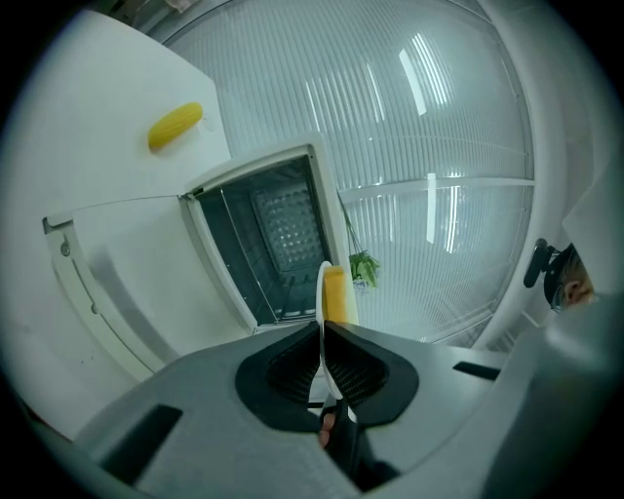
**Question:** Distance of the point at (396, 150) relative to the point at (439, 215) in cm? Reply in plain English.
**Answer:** 30.8 cm or so.

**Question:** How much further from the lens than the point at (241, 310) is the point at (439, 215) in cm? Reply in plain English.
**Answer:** Roughly 17.2 cm farther from the camera.

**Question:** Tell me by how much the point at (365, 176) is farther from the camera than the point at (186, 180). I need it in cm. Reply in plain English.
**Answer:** Depth difference is 21.3 cm.

